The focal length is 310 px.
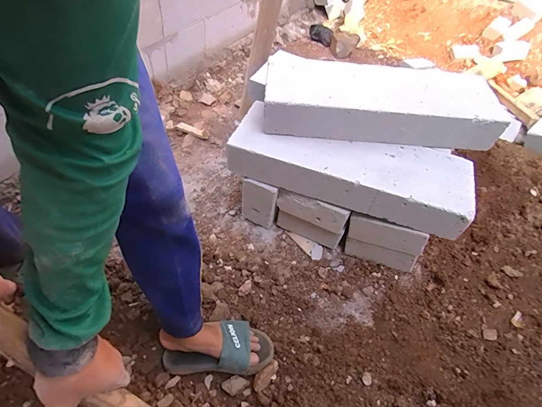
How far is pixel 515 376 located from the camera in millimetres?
797

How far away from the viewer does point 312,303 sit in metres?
0.91

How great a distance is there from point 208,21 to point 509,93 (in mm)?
1926

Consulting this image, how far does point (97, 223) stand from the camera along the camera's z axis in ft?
0.96

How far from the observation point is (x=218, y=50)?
179.5 centimetres

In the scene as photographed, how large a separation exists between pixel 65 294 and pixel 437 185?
0.72m

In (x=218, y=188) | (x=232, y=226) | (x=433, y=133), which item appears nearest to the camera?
(x=433, y=133)

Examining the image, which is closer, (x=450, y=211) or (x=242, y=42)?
(x=450, y=211)

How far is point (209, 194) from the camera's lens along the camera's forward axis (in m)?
1.12

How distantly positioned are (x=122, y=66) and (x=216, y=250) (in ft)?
2.59

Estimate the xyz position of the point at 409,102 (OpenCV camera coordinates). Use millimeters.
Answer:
(338, -246, 749)

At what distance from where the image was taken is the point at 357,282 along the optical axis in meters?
0.91

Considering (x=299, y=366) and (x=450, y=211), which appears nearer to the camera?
(x=450, y=211)

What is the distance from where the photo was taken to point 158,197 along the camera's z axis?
515mm

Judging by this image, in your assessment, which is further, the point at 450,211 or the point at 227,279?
the point at 227,279

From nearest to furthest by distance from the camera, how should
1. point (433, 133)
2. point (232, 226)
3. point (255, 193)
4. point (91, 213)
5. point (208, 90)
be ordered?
1. point (91, 213)
2. point (433, 133)
3. point (255, 193)
4. point (232, 226)
5. point (208, 90)

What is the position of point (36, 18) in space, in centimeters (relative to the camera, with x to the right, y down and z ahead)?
(-13.2, -10.4, 18.5)

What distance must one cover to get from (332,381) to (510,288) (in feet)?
2.16

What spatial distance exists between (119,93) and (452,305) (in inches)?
40.11

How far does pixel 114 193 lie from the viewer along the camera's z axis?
0.29 m

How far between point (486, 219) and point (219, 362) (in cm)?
107.8

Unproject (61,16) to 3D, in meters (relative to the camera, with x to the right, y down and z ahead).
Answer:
(-0.116, -0.104, 0.182)

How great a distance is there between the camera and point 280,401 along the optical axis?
71.8 centimetres
